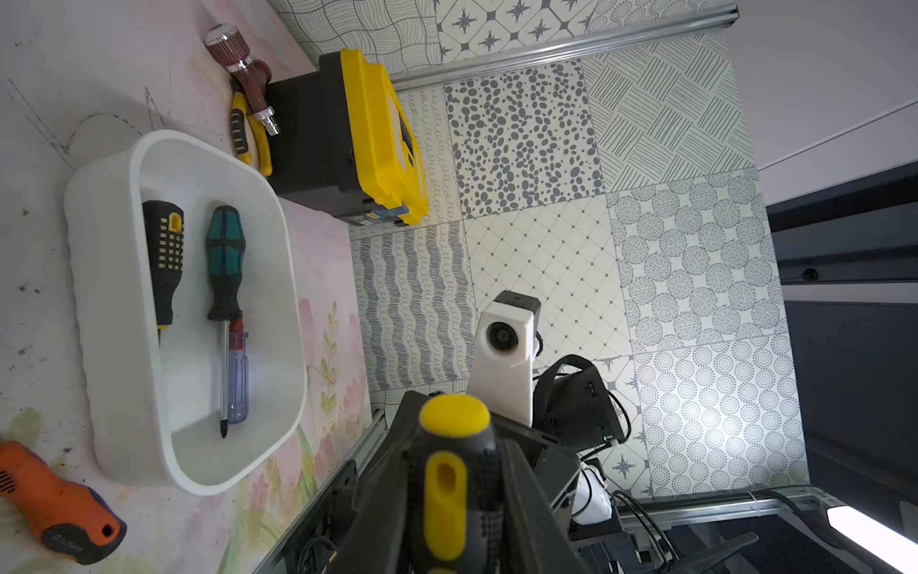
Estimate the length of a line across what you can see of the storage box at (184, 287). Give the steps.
Real size ≈ 23.5 cm
Edges: (164, 130), (211, 495)
Size in the image = √((211 - 164)² + (495 - 130)²) = 368 px
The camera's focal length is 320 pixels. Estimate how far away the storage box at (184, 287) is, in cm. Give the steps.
Distance from the camera = focal length × real size / size in the image = 320 × 23.5 / 368 = 20.4 cm
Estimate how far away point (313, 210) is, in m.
0.570
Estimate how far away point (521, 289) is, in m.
0.765
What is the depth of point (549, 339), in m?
0.757
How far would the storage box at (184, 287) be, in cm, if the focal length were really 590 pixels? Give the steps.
Distance from the camera = focal length × real size / size in the image = 590 × 23.5 / 368 = 37.7 cm
